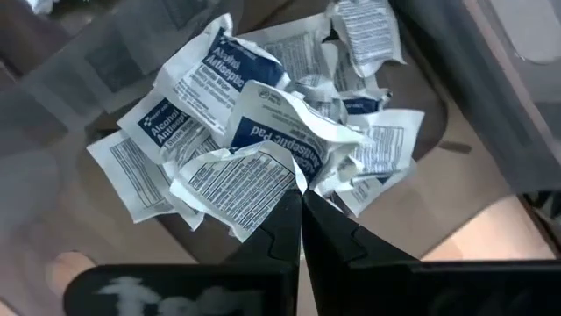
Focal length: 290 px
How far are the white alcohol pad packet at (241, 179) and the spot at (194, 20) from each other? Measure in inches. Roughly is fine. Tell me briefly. The distance is about 3in.
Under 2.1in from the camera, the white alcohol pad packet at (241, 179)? nope
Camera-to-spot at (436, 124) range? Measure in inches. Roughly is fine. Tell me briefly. Around 7in.
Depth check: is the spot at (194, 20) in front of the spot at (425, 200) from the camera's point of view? yep
